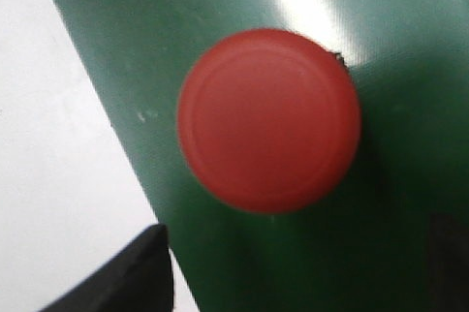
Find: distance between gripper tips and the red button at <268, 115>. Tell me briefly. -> Something like 40 millimeters.
